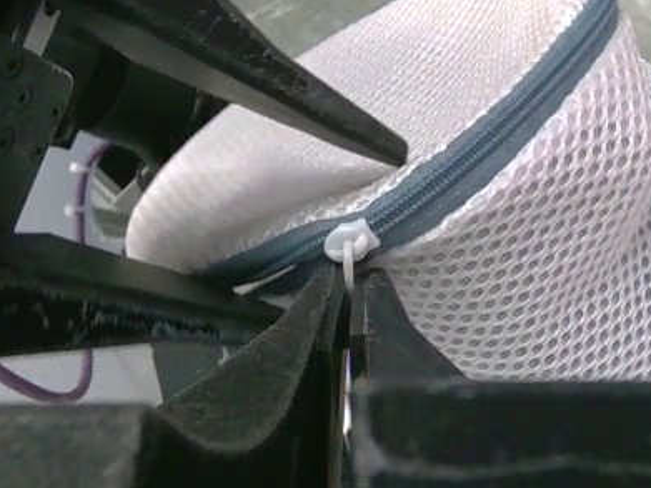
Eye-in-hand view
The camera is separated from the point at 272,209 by 15.9 cm.
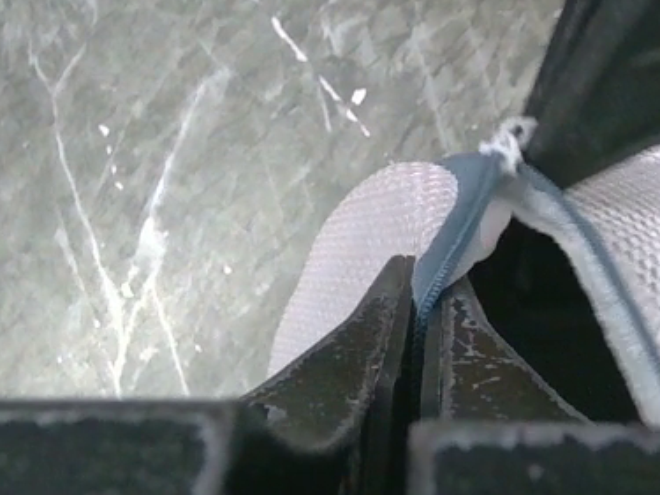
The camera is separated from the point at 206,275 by 37.8 cm.
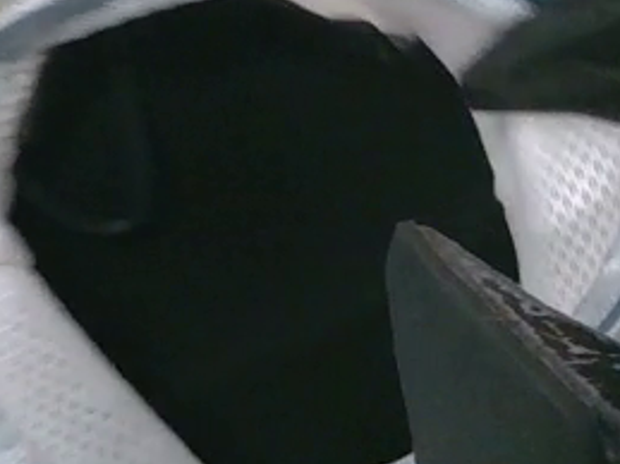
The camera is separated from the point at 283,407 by 27.8 cm.
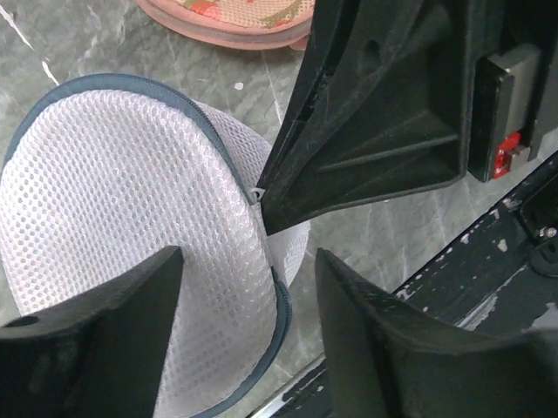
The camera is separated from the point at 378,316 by 8.2 cm.
